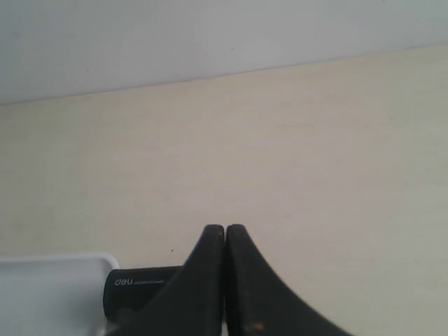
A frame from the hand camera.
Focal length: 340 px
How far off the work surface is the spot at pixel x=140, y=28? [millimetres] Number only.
105

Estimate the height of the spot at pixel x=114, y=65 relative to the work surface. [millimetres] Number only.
51

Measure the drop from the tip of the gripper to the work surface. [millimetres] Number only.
200

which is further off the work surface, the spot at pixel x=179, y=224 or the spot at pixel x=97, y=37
spot at pixel x=97, y=37

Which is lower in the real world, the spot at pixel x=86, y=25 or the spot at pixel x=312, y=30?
spot at pixel x=312, y=30

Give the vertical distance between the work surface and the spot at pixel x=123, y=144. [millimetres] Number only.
0

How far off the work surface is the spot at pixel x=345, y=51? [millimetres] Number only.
15

